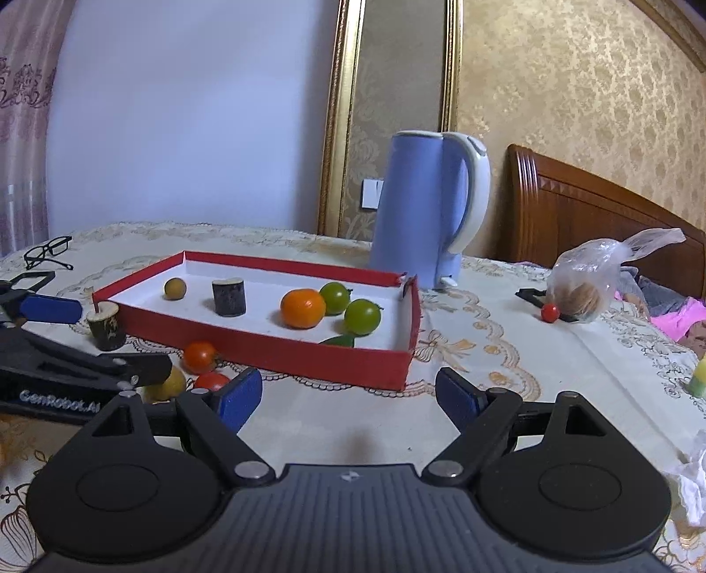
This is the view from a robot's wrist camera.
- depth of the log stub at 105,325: 227 millimetres
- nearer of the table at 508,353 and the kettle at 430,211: The table
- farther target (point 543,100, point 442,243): Point 543,100
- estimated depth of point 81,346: 230 millimetres
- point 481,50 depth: 860 millimetres
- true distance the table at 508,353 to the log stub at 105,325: 380 millimetres
